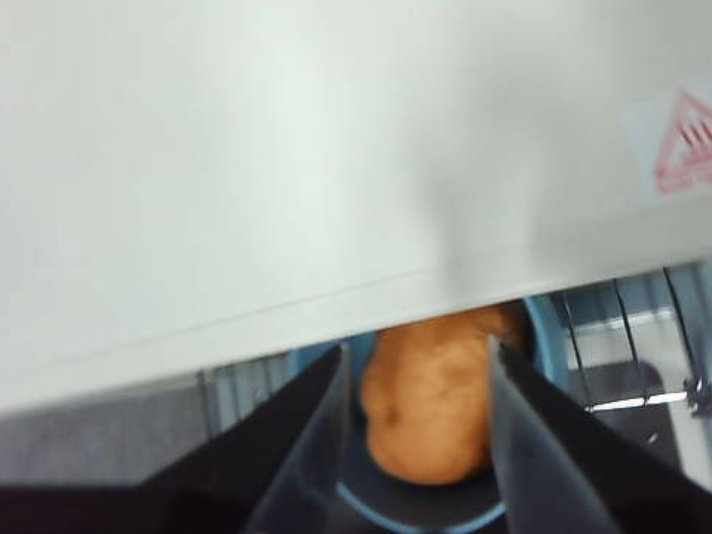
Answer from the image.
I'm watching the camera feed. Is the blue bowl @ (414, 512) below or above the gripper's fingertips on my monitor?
The blue bowl @ (414, 512) appears below the gripper's fingertips in the picture.

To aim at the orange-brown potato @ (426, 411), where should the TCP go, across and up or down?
The horizontal and vertical correction to target the orange-brown potato @ (426, 411) is 0.1cm to the right and 7.9cm down.

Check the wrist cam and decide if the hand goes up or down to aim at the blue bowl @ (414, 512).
As shown by the wrist cam, the gripper reaches the blue bowl @ (414, 512) in aim by moving down.

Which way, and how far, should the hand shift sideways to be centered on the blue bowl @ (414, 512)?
The left-right offset of the blue bowl @ (414, 512) with respect to the end effector is 0.4cm to the left.

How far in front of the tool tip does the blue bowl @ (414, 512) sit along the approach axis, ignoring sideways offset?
Measured along the approach axis, the fingertips are short of the blue bowl @ (414, 512) by 8.0cm.

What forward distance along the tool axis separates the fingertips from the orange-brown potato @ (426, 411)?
In the gripper's forward direction, the gap from the tips to the orange-brown potato @ (426, 411) measures 9.1cm.

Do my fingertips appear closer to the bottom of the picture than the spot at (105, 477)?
No.

